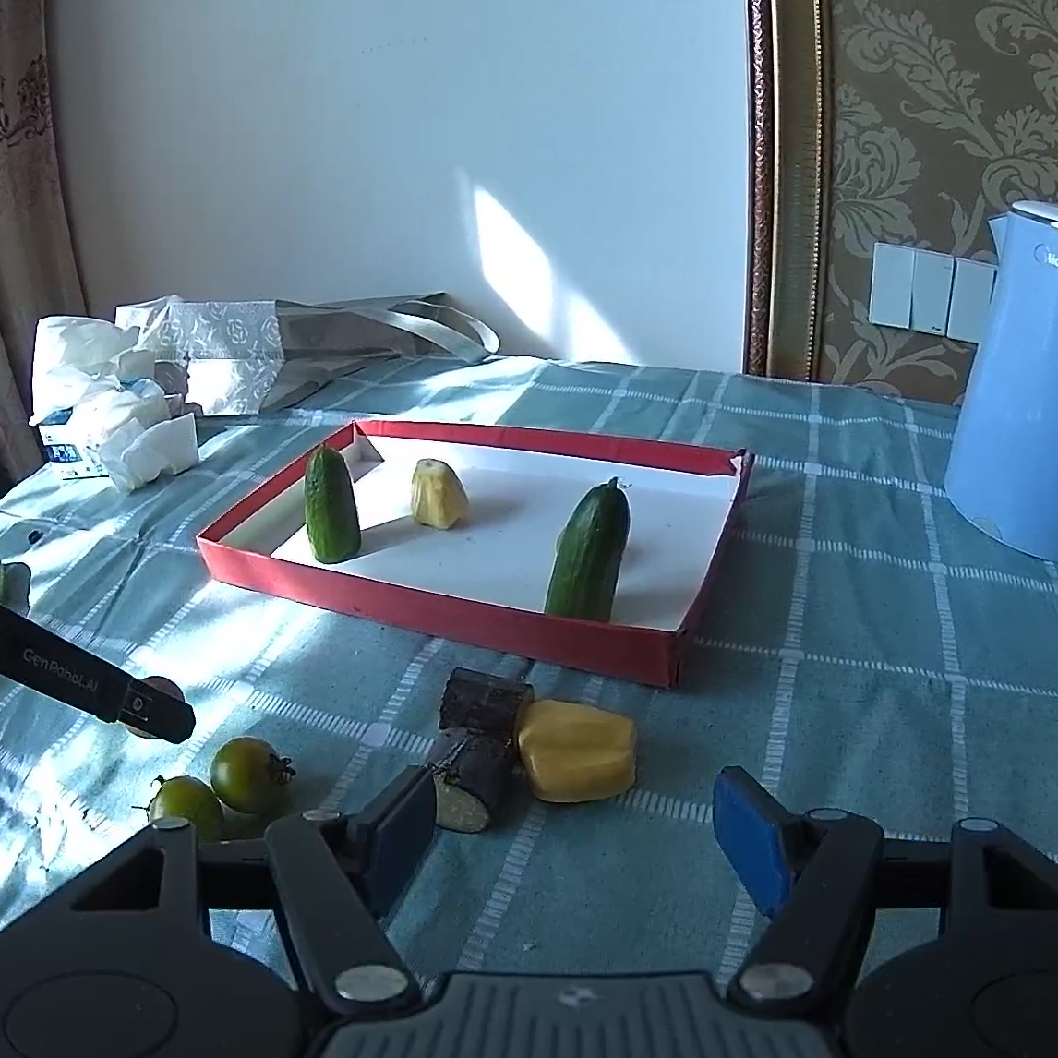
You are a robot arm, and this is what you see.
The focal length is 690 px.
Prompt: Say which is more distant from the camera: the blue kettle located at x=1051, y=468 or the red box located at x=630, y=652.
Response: The blue kettle.

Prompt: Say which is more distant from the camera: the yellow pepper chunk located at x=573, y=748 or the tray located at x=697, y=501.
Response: The tray.

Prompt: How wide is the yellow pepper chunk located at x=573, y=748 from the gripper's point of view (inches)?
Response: Around 1.8 in.

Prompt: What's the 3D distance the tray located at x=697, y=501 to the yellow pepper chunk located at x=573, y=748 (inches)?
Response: Around 9.1 in.

